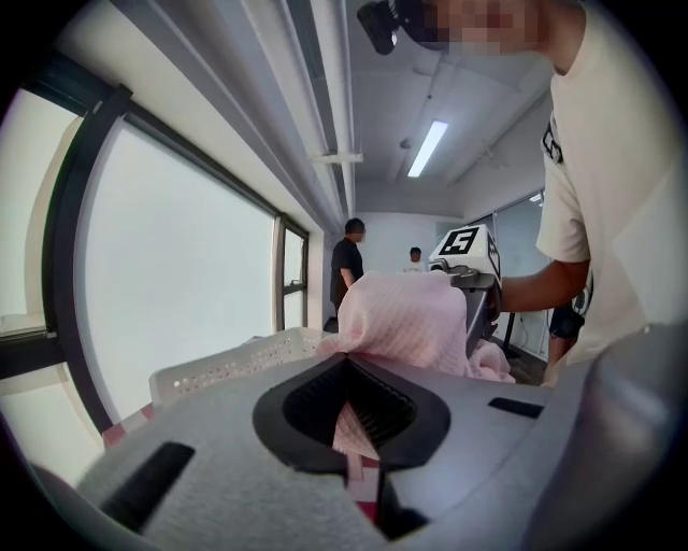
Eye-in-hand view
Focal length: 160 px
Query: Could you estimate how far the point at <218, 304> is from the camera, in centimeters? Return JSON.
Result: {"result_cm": 99}
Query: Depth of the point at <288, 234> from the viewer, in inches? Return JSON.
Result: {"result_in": 79}
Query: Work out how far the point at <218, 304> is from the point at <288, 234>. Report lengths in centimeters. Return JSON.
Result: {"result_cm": 127}
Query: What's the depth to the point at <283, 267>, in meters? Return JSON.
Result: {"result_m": 1.75}
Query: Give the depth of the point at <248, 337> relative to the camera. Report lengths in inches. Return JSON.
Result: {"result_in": 52}
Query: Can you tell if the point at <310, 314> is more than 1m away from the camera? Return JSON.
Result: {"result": true}
